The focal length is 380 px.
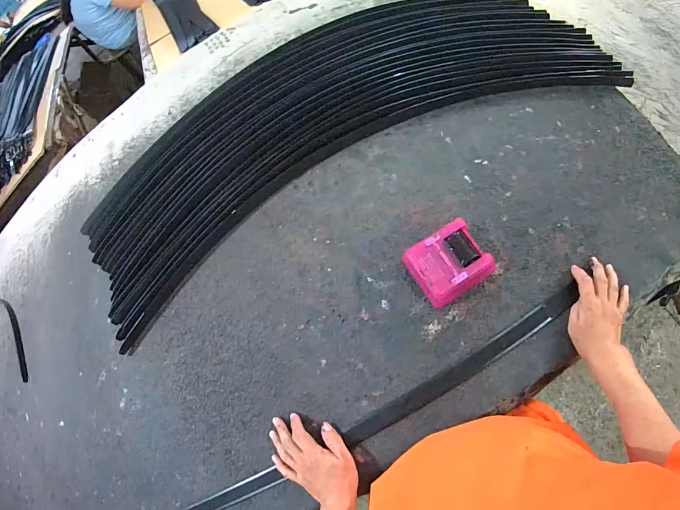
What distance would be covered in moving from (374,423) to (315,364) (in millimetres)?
129

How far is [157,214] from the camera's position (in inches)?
29.23

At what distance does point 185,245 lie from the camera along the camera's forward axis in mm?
708

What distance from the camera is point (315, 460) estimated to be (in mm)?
470

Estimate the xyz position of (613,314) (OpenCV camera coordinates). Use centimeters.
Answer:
(39.9, 7.9, 44.5)

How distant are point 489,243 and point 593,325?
211 mm

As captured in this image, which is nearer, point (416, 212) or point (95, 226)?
point (416, 212)

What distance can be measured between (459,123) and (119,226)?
29.65 inches

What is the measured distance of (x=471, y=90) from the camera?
66.9cm

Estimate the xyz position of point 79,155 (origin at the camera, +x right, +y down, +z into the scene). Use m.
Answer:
(-0.837, -0.335, 0.975)

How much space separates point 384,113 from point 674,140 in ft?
2.311

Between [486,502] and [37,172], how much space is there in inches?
64.16

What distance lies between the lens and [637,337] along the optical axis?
3.745 feet

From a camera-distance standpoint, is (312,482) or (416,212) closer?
(312,482)

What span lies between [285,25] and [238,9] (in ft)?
0.896

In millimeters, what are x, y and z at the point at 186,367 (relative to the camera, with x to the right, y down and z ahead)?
(-283, 198, 628)

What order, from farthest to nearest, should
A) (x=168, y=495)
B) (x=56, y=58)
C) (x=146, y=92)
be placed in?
(x=56, y=58)
(x=146, y=92)
(x=168, y=495)

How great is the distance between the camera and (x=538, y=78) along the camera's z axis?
0.643 m

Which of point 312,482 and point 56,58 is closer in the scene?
point 312,482

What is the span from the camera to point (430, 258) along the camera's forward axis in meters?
0.554

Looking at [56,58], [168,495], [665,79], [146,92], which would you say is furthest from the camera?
[56,58]

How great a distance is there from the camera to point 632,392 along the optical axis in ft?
1.165

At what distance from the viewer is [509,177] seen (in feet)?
1.973
